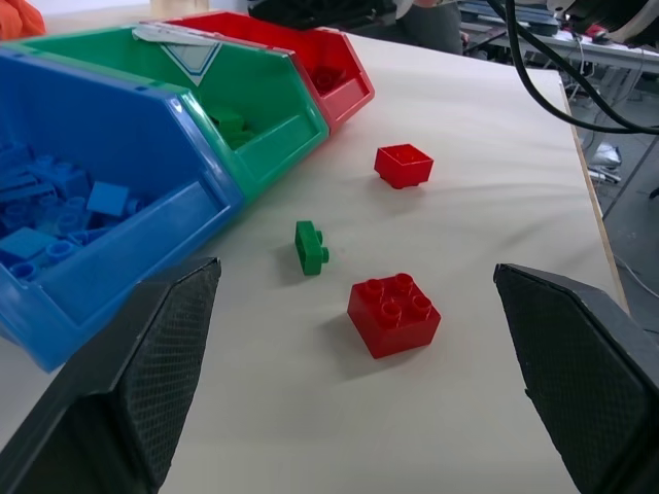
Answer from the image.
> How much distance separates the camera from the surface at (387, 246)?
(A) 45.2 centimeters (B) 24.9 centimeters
B
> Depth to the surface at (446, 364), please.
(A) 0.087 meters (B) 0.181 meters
B
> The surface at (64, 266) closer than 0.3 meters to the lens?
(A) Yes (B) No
A
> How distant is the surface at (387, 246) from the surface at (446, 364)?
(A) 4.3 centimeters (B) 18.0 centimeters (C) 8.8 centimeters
C
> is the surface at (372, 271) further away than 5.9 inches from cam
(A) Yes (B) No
A
